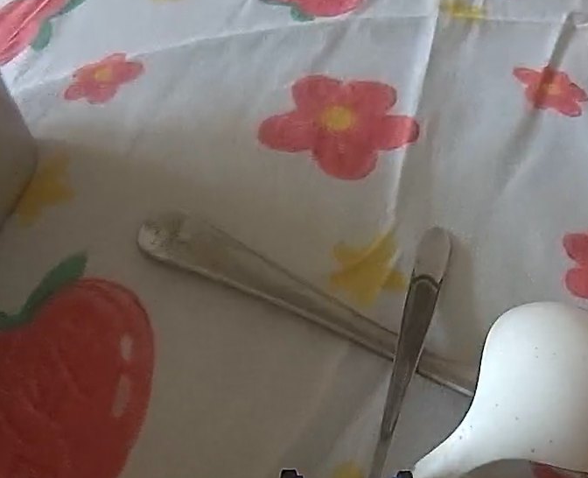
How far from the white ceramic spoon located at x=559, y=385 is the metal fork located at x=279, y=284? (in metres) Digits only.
0.084
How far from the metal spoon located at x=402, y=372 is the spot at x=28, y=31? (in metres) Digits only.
0.267
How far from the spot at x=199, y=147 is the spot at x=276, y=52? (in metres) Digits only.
0.064
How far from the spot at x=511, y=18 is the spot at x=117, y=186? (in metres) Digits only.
0.206
